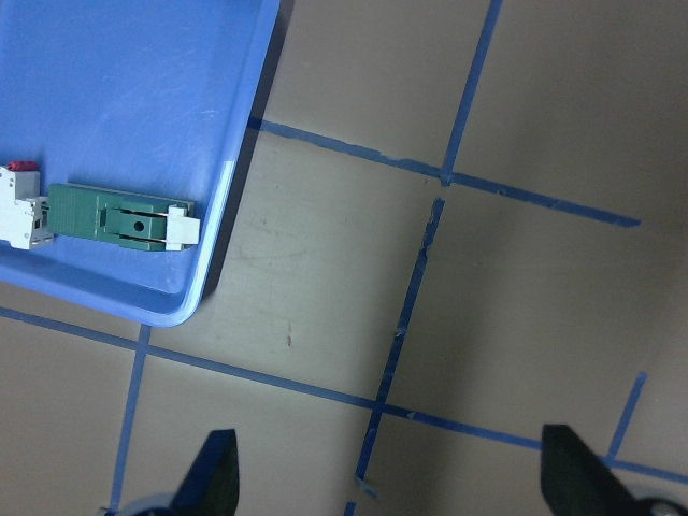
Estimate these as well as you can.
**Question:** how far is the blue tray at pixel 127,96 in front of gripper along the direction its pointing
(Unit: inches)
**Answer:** 12.0 in

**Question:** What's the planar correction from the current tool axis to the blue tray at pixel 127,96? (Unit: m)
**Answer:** Left by 0.211 m, up by 0.170 m

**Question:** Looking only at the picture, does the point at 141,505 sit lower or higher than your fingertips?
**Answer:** Lower

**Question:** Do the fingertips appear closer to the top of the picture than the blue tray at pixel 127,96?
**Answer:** No

